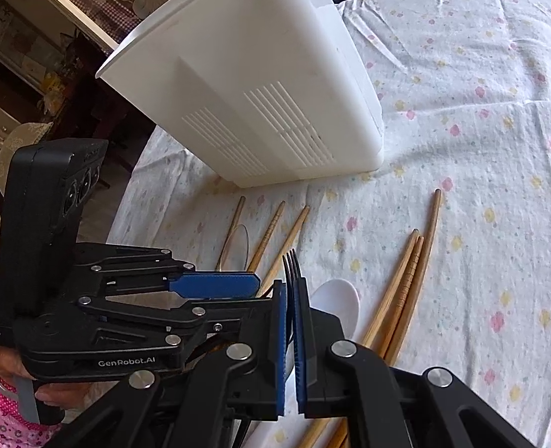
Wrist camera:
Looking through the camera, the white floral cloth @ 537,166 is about 14.0 centimeters away.
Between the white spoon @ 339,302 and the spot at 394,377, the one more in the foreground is the spot at 394,377.
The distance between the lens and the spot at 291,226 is 22.6 centimeters.
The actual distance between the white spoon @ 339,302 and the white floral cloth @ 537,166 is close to 15.5 centimeters.
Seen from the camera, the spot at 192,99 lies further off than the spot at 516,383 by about 6.4 centimeters.
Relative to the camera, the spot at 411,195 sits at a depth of 18.5 centimeters.
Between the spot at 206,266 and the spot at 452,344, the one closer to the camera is the spot at 452,344.
